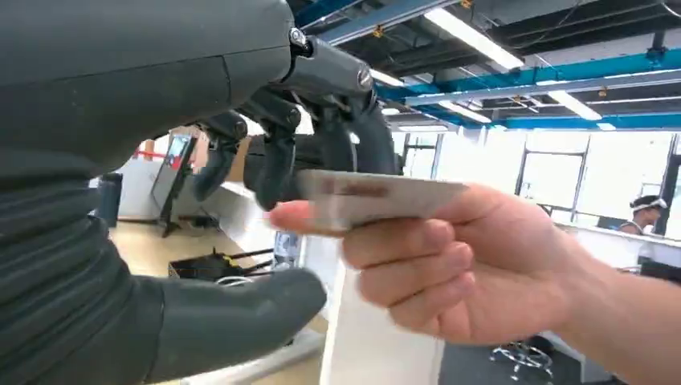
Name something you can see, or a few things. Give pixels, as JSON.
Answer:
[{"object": "card", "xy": [373, 196]}]

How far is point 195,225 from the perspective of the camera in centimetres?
138.3
